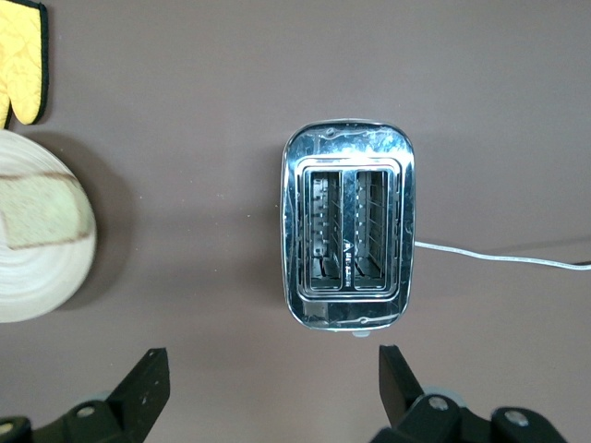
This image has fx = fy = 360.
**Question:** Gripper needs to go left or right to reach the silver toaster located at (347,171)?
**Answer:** Right.

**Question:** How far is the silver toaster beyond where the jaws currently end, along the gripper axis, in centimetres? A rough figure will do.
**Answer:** 25 centimetres.

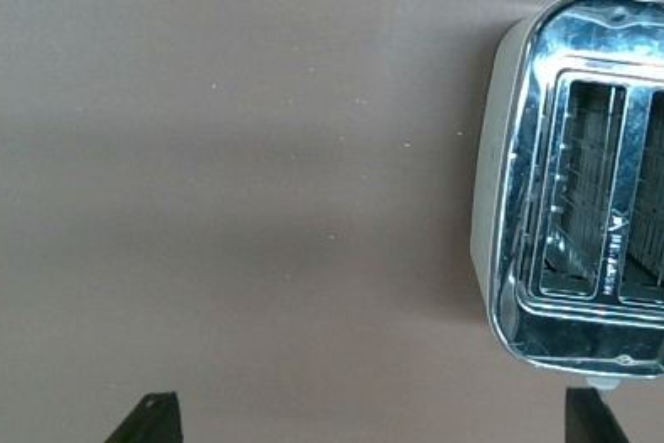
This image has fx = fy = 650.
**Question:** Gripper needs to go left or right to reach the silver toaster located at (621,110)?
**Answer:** Right.

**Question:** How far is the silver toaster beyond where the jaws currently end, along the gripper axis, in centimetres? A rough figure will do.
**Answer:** 25 centimetres.

